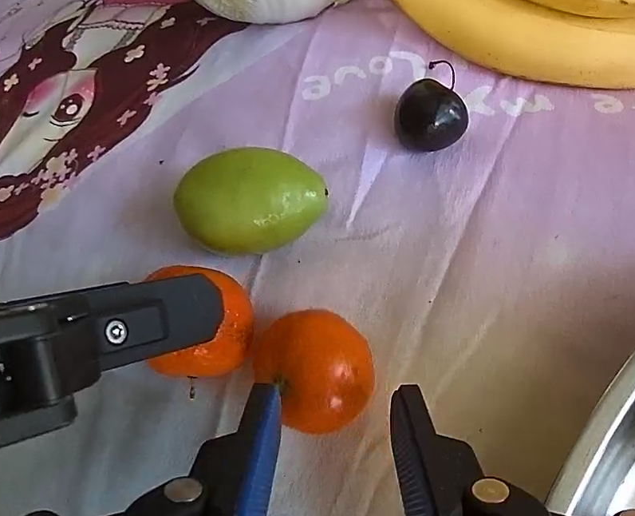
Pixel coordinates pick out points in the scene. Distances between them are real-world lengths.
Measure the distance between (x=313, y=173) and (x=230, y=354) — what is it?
67 mm

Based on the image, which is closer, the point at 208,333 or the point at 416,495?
the point at 416,495

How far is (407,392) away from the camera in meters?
0.113

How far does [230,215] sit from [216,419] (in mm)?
69

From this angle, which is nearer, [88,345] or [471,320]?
[88,345]

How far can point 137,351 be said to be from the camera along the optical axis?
10.4 cm

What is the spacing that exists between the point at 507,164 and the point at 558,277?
0.049 metres

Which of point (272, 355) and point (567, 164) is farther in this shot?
point (567, 164)

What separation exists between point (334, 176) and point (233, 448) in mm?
120

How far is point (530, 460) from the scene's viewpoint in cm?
13.0

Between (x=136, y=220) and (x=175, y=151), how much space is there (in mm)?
37

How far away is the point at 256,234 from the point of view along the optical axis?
163mm

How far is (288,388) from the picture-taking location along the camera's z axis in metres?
0.133

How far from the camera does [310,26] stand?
0.233 m

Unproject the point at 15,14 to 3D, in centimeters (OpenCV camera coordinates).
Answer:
(-26.0, -20.9, 32.4)

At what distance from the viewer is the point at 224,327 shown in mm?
144

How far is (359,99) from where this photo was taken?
202 millimetres

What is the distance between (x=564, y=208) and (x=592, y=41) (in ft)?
0.267

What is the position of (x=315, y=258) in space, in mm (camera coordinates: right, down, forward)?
(-1, 0, 177)

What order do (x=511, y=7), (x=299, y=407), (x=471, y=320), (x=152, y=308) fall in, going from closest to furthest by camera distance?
(x=152, y=308), (x=299, y=407), (x=471, y=320), (x=511, y=7)

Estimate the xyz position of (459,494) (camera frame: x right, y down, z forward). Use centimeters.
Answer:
(2.5, 4.2, 7.8)

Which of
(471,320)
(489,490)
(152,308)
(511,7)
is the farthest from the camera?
(511,7)

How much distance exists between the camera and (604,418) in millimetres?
105
